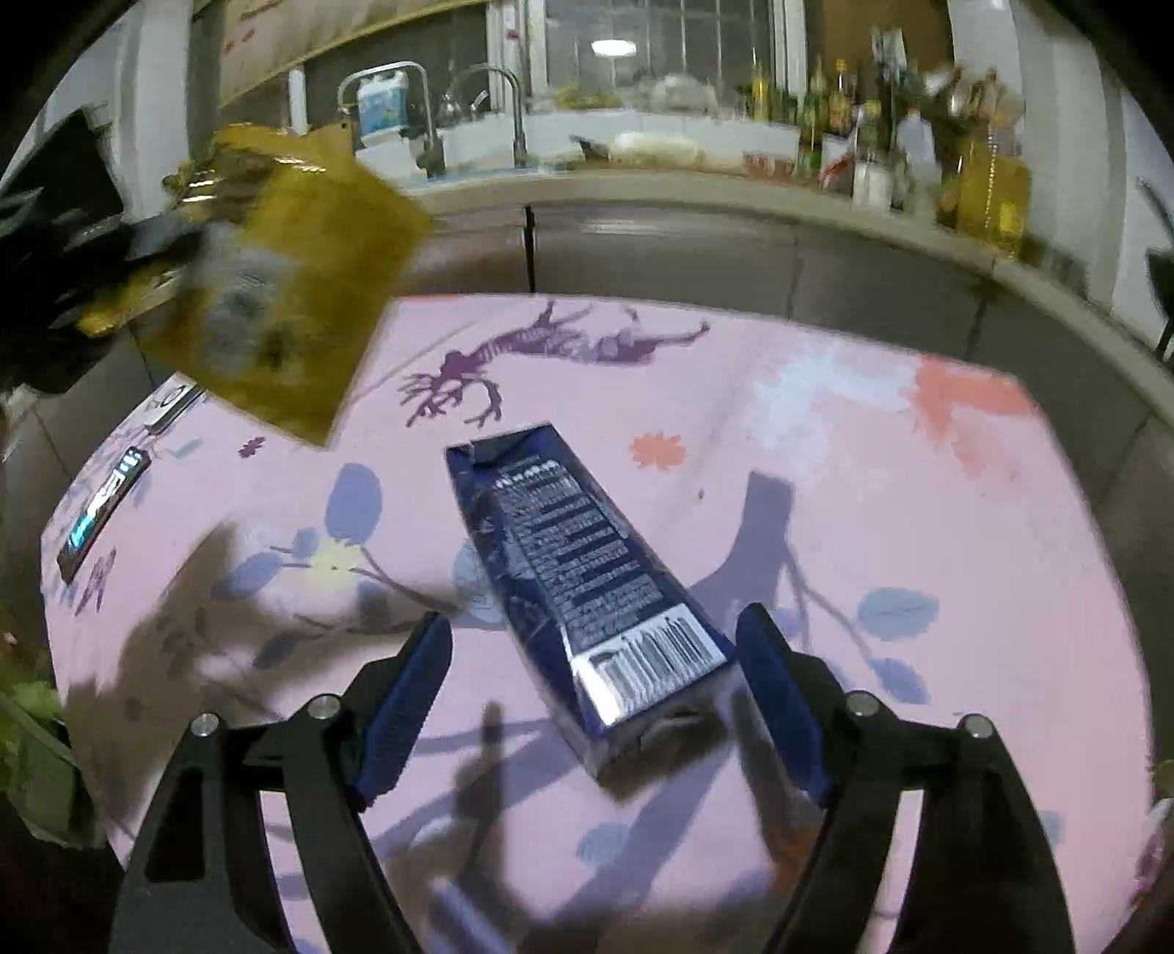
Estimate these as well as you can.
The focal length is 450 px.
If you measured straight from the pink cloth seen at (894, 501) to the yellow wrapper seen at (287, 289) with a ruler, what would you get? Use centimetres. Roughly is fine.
27 cm.
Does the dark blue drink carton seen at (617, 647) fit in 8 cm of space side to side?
Yes.
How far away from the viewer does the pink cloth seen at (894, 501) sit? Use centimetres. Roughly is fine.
20 cm.
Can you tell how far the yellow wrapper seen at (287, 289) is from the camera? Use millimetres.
93 mm.
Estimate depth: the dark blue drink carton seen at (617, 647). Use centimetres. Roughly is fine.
10 cm.
